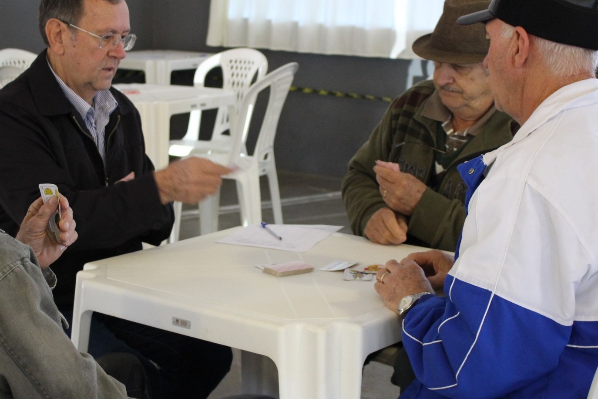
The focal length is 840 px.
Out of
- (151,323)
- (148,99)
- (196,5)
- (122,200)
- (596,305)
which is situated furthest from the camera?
(196,5)

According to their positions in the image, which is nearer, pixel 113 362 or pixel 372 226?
pixel 113 362

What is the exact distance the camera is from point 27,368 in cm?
110

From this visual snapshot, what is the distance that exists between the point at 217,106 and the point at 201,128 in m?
2.75

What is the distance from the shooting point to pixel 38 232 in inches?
64.3

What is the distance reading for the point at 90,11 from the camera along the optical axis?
2178mm

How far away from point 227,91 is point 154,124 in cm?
73

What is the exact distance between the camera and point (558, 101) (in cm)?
135

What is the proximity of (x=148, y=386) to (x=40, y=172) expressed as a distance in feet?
1.98

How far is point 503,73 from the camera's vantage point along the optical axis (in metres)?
1.45

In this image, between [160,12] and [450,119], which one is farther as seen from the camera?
[160,12]

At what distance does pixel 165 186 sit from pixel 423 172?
70cm

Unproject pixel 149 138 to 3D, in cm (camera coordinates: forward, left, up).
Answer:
(386, 69, 28)

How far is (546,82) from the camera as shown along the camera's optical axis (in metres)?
1.39

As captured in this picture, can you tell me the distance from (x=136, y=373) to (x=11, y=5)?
479cm

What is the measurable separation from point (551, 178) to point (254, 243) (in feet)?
2.98

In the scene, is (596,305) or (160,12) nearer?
(596,305)

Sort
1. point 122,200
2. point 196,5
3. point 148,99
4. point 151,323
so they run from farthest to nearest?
1. point 196,5
2. point 148,99
3. point 122,200
4. point 151,323

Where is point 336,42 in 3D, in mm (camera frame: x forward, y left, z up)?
(6035, -264, 1116)

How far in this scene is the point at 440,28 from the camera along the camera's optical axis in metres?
2.12

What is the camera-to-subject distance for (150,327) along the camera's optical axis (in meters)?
2.10

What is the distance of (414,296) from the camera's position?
5.02 ft

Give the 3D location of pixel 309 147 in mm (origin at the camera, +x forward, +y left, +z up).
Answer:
(6529, -78, 405)
